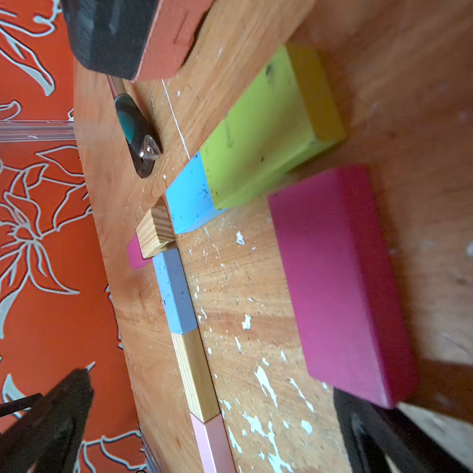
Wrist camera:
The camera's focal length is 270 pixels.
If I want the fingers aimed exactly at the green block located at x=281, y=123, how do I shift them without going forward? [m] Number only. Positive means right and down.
[+0.020, -0.079]
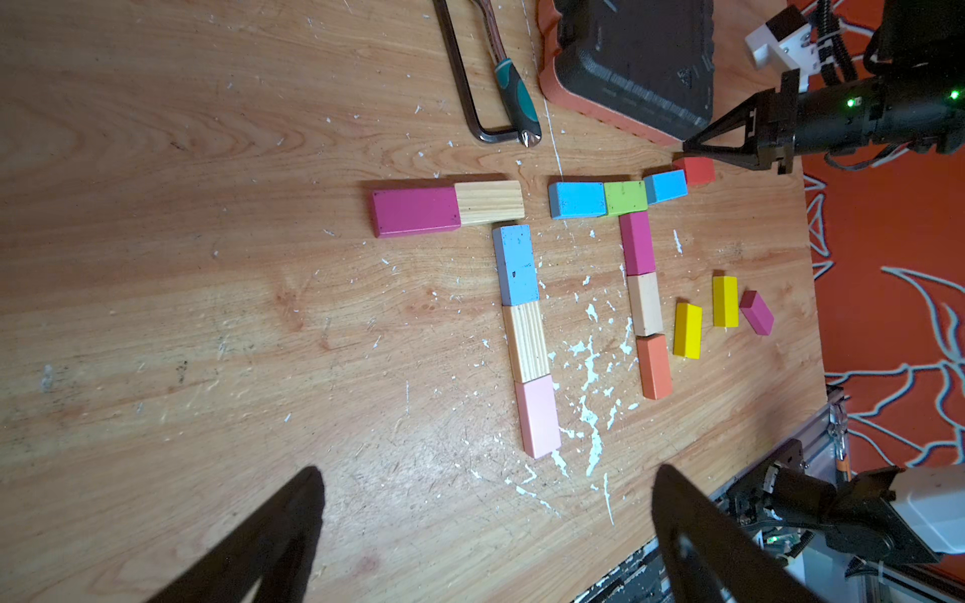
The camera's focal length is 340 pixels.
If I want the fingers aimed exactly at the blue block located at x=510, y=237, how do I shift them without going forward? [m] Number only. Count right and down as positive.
[+0.019, -0.002]
